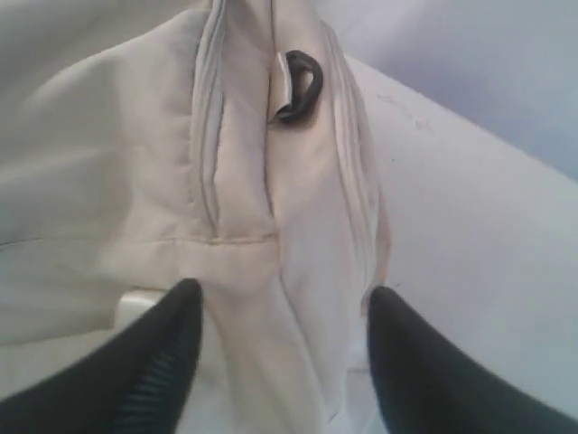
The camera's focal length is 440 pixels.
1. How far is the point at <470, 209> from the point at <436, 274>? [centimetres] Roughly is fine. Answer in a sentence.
Between the point at <470, 209> and the point at <436, 274>, the distance is 7 cm.
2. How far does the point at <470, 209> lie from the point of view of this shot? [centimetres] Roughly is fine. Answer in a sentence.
Looking through the camera, the point at <470, 209> is about 40 cm away.
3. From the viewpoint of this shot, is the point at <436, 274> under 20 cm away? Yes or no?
no
